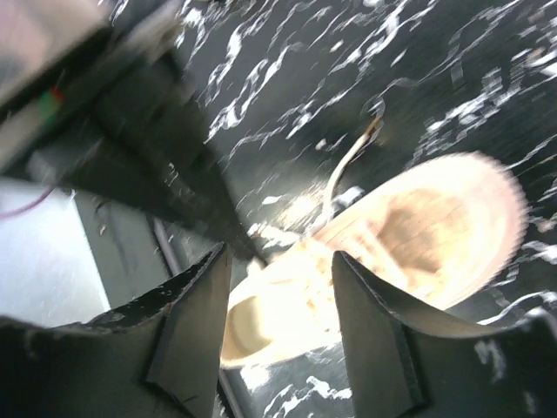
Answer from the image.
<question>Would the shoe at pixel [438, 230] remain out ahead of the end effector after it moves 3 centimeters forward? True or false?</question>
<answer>true</answer>
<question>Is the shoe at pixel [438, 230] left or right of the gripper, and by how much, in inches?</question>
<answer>Something like 4.2 inches right.</answer>
